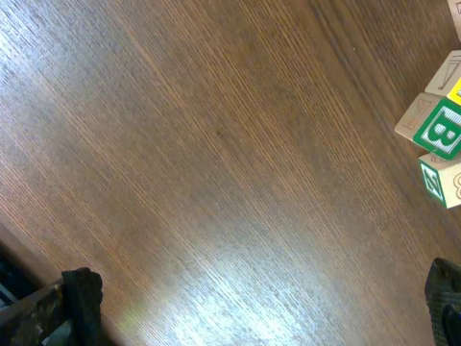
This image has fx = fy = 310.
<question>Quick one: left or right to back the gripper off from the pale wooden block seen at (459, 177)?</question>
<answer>left</answer>
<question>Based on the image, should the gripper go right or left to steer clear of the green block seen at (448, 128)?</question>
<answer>left</answer>
